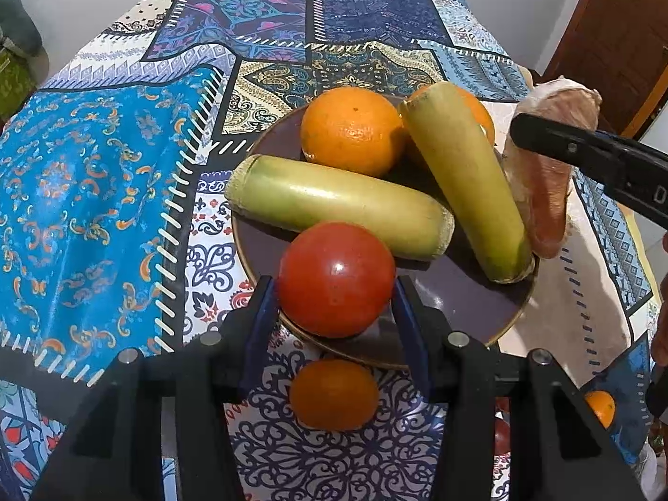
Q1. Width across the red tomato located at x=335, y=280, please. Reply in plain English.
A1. I'd estimate 0.042 m.

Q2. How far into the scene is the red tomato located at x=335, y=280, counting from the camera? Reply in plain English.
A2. It's roughly 0.098 m from the lens.

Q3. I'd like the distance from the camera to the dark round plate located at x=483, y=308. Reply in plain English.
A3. Approximately 0.139 m.

